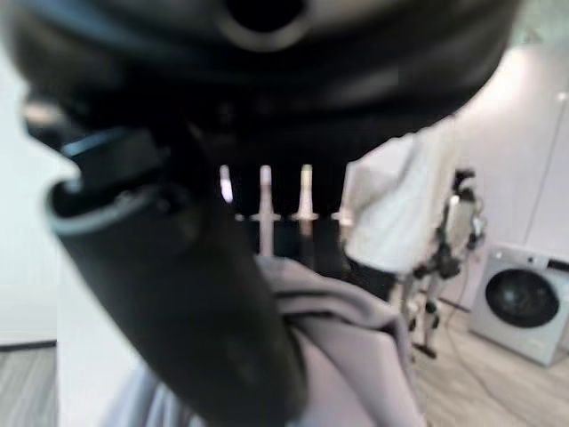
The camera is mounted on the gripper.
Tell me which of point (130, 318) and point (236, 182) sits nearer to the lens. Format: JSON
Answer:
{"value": "point (130, 318)"}
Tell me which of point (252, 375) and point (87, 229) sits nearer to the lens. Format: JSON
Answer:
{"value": "point (87, 229)"}
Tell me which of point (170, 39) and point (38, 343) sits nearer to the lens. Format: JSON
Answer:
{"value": "point (170, 39)"}
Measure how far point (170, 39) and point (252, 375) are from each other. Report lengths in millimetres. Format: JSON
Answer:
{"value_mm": 79}
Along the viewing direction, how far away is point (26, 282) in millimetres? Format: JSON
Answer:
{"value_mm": 1172}
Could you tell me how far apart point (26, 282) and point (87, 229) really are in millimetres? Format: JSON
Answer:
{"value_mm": 1588}
